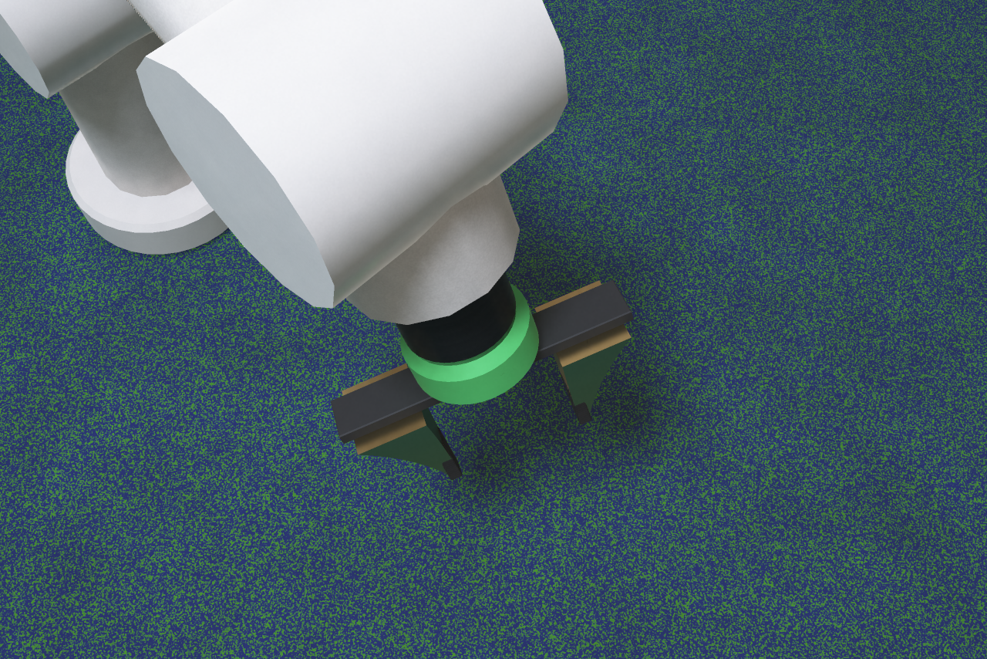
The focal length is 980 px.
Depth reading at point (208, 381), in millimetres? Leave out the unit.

618

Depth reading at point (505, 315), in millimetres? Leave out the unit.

377

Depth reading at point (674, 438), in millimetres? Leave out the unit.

610

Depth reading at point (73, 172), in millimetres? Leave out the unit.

644

